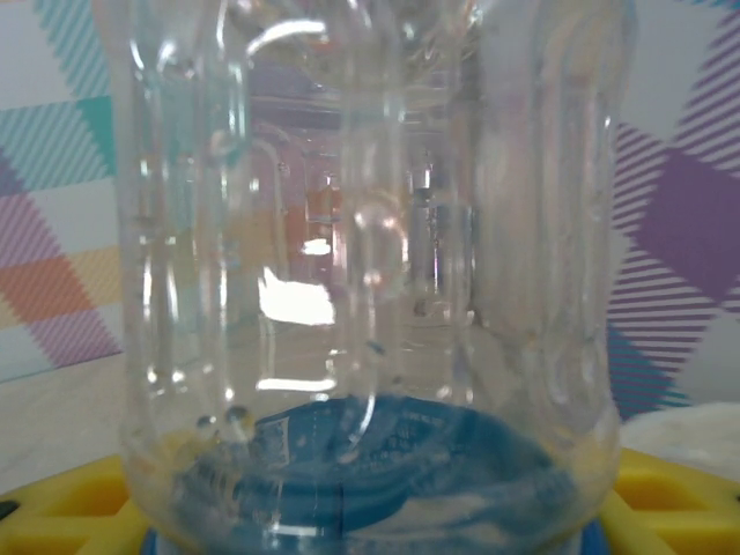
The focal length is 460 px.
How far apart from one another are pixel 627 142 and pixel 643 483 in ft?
1.23

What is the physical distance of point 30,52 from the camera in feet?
1.40

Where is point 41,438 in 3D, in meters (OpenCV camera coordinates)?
(-0.393, 0.194, 0.547)

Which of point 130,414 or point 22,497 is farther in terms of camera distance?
point 130,414

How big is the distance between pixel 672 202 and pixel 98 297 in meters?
0.65

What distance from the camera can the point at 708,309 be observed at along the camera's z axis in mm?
334

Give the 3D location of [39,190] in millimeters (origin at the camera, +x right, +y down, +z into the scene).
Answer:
(-361, -99, 500)

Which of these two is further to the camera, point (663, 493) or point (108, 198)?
point (108, 198)

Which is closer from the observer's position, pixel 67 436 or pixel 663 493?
pixel 663 493

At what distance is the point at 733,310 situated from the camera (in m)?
0.32

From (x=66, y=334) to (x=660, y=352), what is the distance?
70.3 cm

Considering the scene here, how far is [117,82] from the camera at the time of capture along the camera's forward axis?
453 millimetres

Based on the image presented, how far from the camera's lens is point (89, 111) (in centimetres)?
46.9

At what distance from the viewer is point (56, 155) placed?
484 millimetres

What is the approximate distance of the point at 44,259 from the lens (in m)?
0.55

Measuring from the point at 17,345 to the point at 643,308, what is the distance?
0.74 meters

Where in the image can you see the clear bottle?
(370,289)

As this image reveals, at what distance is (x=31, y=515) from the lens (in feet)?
0.20
